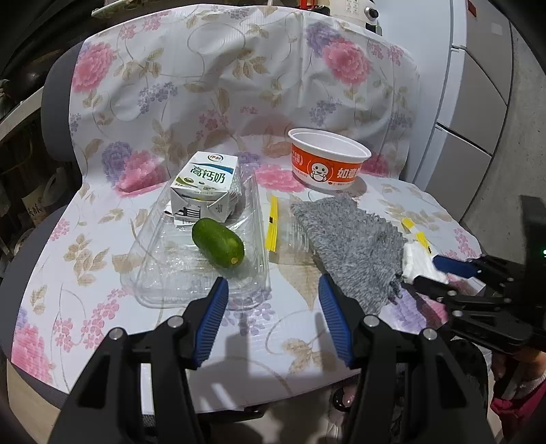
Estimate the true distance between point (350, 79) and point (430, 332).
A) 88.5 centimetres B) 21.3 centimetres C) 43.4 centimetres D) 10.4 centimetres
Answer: C
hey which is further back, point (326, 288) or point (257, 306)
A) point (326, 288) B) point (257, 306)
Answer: B
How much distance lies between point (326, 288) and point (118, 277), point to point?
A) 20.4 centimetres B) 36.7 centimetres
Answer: A
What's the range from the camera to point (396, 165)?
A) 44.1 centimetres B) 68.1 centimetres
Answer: A
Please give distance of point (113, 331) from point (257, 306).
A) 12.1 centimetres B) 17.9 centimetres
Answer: A
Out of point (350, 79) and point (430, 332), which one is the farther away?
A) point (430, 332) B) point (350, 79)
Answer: B
